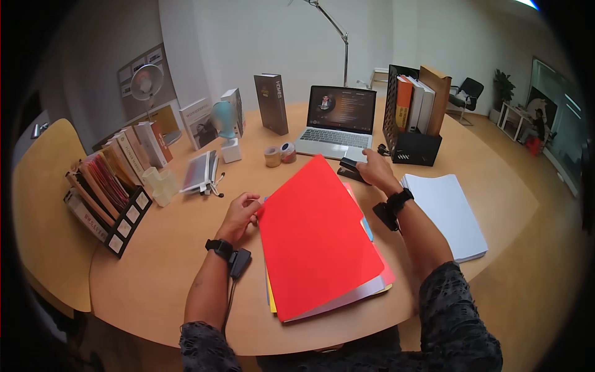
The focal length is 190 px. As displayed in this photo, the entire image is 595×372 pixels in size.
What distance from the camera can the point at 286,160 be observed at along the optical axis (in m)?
0.660

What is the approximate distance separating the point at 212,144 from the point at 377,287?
855mm

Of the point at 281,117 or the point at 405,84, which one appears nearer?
the point at 405,84

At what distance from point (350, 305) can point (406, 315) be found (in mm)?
134

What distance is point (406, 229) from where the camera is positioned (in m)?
0.327

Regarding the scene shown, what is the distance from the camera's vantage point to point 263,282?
36.8cm

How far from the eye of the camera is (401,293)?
0.318 metres

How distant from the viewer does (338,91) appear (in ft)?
2.542

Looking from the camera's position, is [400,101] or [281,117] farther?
[281,117]

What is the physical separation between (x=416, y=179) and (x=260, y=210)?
0.462 metres

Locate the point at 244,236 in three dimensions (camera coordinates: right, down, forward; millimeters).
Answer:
(-149, 125, 462)

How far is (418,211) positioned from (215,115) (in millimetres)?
781

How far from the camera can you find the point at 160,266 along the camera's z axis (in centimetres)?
37.7

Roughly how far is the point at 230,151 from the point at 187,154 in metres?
0.322

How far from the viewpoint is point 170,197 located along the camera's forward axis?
0.572m

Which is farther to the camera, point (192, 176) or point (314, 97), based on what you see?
point (314, 97)

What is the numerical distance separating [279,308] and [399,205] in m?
0.304

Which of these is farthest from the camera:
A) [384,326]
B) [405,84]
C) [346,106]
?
[346,106]

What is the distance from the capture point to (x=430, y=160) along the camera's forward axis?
23.07 inches

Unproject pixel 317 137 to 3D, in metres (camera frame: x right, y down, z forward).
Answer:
(0.061, -0.210, 0.771)

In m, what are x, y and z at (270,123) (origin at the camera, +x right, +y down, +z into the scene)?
(-0.151, -0.303, 0.847)

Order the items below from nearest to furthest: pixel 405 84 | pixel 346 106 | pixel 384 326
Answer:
pixel 384 326 < pixel 405 84 < pixel 346 106

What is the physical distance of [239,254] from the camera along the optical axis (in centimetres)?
38.8
